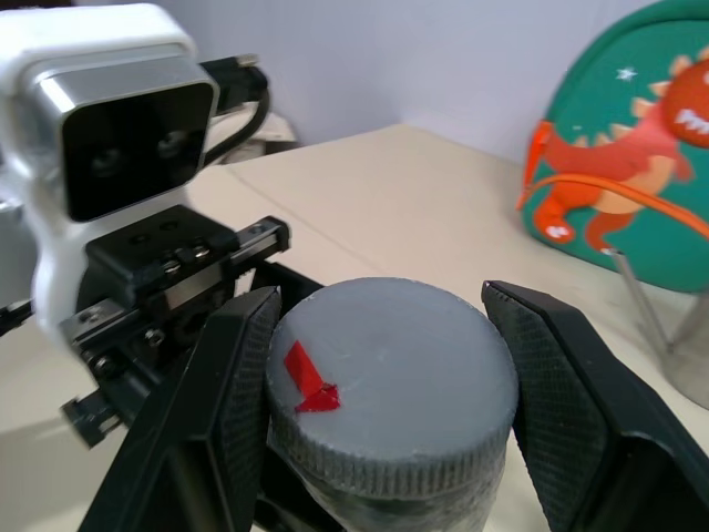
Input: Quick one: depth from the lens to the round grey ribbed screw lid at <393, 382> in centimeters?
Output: 7.7 centimetres
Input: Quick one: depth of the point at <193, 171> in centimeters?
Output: 13.8 centimetres
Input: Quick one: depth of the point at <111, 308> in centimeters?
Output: 12.1 centimetres
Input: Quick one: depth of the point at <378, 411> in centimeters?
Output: 7.2 centimetres
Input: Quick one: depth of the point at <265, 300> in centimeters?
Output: 9.0 centimetres
